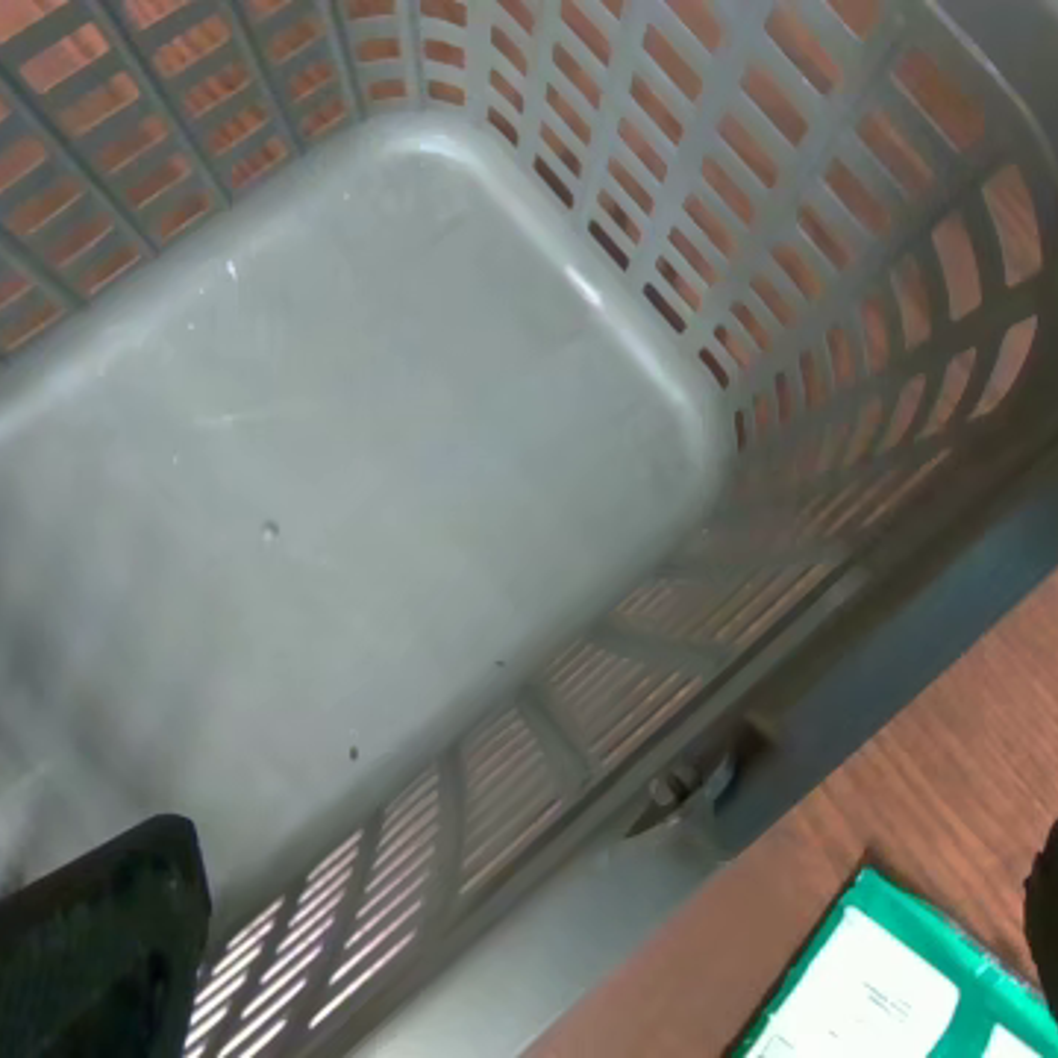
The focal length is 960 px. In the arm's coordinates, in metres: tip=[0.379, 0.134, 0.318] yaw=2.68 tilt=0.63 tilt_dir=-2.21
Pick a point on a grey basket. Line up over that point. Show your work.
Grey basket: pixel (336, 542)
Going straight down, the gripper lands at: (513, 730)
Error right in the image ~ -0.077 m
Error up in the image ~ 0.078 m
Image right, in the arm's axes = (cos(yaw), sin(yaw)) = (cos(2.68), sin(2.68)) = (-0.895, 0.445)
Image up, in the arm's axes = (-sin(yaw), cos(yaw)) = (-0.445, -0.895)
Move = error right * image right + error up * image up = -0.077 * (-0.895, 0.445) + 0.078 * (-0.445, -0.895) = (0.034, -0.104) m
Goal = tip + move = (0.379, 0.134) + (0.034, -0.104) = (0.413, 0.030) m
Length of the move = sqrt(0.034**2 + (-0.104)**2) = 0.109 m
Already lined up (within 0.02 m)? 0.109 >= 0.02, so no
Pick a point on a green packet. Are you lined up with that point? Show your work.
Green packet: pixel (891, 988)
Going straight down, the gripper lands at: (513, 730)
Error right in the image ~ 0.164 m
Error up in the image ~ -0.108 m
Image right, in the arm's axes = (cos(yaw), sin(yaw)) = (cos(2.68), sin(2.68)) = (-0.895, 0.445)
Image up, in the arm's axes = (-sin(yaw), cos(yaw)) = (-0.445, -0.895)
Move = error right * image right + error up * image up = 0.164 * (-0.895, 0.445) + (-0.108) * (-0.445, -0.895) = (-0.099, 0.170) m
Goal = tip + move = (0.379, 0.134) + (-0.099, 0.170) = (0.280, 0.304) m
Length of the move = sqrt((-0.099)**2 + 0.170**2) = 0.197 m
Lined up (within 0.02 m)? 0.197 >= 0.02, so no
